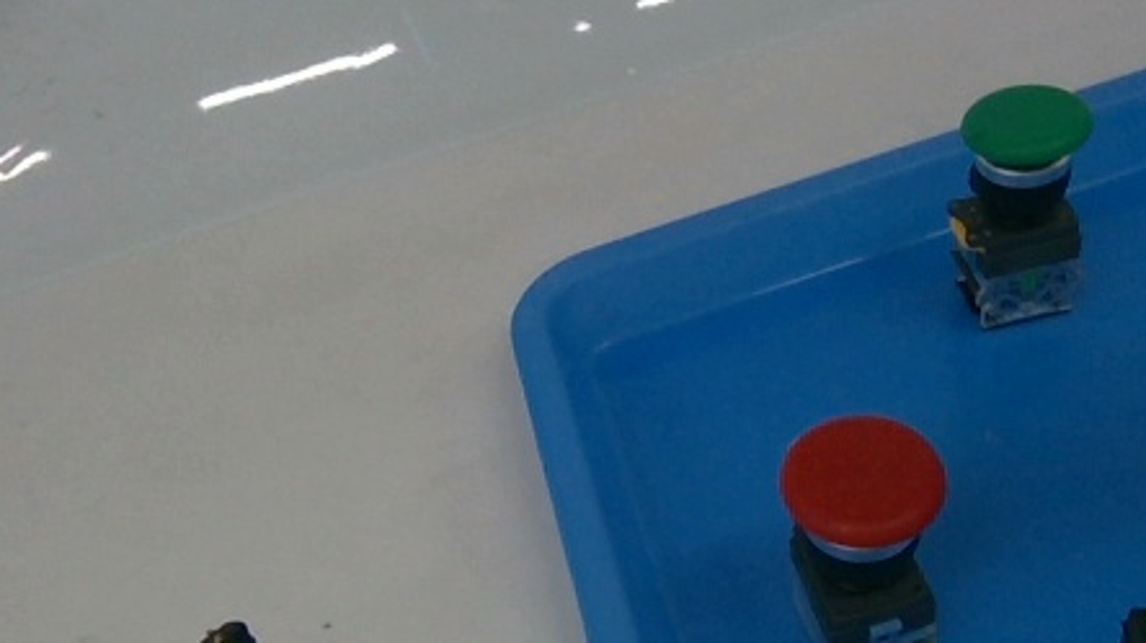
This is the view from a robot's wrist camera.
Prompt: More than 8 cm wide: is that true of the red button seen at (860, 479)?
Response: Nope

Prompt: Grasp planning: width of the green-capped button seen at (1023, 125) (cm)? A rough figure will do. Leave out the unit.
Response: 4

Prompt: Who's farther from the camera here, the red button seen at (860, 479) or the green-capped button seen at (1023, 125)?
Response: green-capped button

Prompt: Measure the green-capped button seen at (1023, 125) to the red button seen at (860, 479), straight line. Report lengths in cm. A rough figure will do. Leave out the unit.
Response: 15

